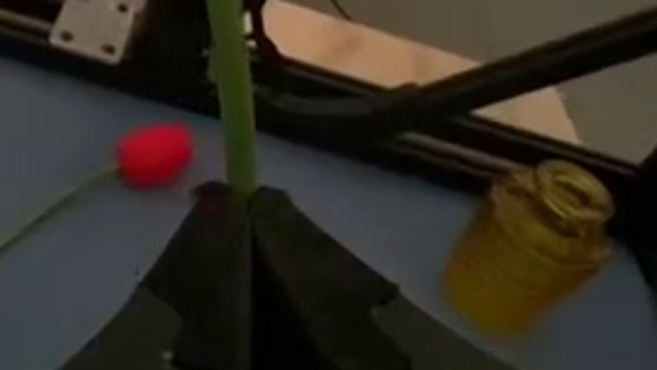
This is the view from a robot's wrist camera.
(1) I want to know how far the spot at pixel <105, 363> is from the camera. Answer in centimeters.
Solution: 6 centimeters.
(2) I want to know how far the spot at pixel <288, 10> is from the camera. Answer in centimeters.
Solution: 68 centimeters.
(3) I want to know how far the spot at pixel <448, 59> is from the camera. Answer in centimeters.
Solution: 73 centimeters.
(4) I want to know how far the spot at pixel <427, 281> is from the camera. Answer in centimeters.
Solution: 52 centimeters.
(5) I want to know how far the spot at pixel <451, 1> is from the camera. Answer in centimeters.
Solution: 274 centimeters.
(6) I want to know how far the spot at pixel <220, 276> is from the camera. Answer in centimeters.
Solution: 8 centimeters.
